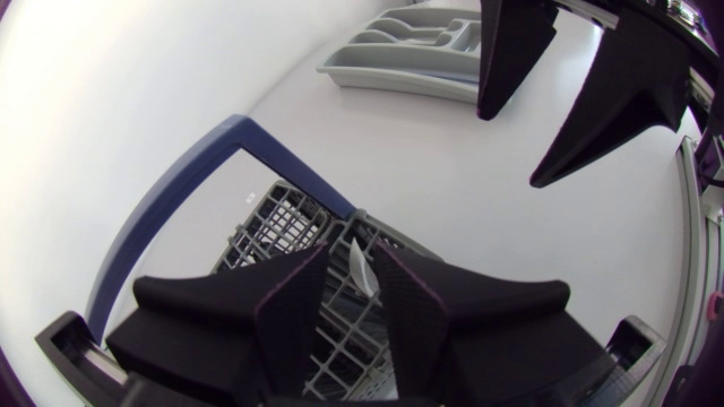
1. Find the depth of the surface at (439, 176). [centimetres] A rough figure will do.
28 cm
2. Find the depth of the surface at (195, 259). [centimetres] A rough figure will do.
39 cm
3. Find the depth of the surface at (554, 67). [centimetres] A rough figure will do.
29 cm
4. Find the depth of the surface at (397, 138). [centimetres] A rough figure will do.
34 cm
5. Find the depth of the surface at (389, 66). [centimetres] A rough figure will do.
45 cm
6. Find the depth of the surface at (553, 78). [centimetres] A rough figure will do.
28 cm
